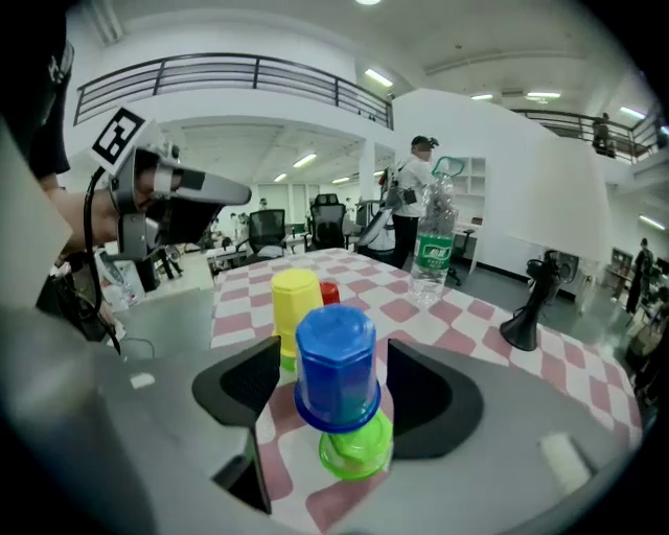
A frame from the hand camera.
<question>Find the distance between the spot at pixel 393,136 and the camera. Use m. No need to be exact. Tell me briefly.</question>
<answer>2.7 m, roughly.</answer>
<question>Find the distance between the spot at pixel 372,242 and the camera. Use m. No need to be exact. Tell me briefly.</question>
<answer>2.5 m, roughly.</answer>
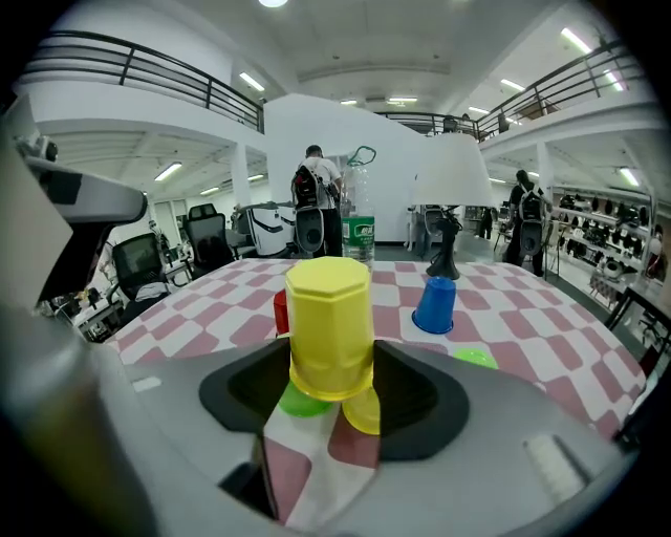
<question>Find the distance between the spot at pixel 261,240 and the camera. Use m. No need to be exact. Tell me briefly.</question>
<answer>2.2 m, roughly.</answer>
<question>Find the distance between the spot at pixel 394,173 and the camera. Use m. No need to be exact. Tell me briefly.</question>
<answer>2.5 m, roughly.</answer>
